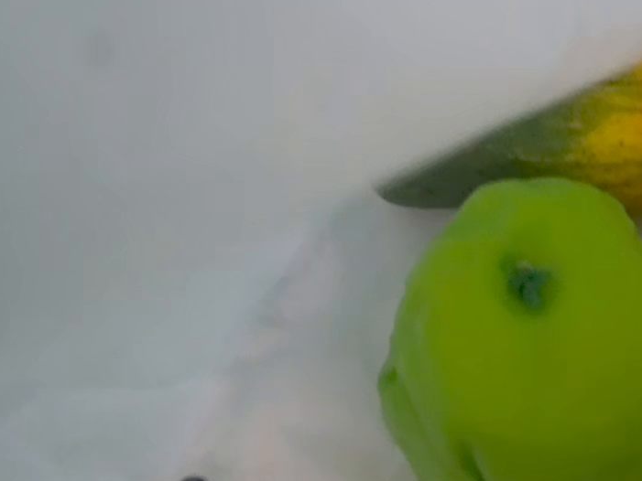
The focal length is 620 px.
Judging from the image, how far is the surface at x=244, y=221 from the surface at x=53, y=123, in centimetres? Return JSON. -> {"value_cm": 11.1}
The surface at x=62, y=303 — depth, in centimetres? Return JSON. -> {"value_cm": 25.0}
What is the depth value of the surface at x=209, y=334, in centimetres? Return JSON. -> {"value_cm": 22.0}
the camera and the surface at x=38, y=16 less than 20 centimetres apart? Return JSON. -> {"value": false}
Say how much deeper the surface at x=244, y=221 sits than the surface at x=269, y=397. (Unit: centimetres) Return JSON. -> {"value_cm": 3.1}
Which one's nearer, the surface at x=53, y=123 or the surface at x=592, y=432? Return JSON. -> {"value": "surface at x=592, y=432"}
